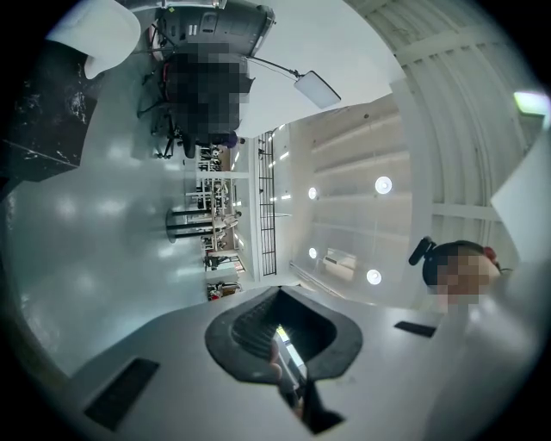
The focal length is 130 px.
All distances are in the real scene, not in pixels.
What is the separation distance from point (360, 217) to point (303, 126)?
617.2 cm

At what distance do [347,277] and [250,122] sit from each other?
7054 millimetres

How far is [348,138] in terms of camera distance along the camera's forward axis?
16.453 ft

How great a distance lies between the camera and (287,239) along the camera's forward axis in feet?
24.191

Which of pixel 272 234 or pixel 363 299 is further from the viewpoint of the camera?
pixel 272 234

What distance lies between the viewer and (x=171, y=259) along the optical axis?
5.844 feet

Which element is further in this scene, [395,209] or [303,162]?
[303,162]

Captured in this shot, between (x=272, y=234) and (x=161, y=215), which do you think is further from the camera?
(x=272, y=234)

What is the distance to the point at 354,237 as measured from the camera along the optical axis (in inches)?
205.98

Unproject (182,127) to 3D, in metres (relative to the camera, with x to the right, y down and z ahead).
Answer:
(-1.045, -1.051, 1.043)

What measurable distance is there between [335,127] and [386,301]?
8.126m

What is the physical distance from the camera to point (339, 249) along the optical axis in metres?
5.902

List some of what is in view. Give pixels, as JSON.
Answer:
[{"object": "tabletop", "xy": [42, 112]}, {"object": "soap dish", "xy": [96, 35]}]

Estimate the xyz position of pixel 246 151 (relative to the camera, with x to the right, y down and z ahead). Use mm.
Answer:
(-1519, -3535, 5855)

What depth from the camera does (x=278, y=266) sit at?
7.272 metres

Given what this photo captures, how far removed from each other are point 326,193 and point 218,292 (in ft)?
23.149

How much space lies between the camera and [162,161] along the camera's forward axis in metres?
1.442

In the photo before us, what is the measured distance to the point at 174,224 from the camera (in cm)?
207.9
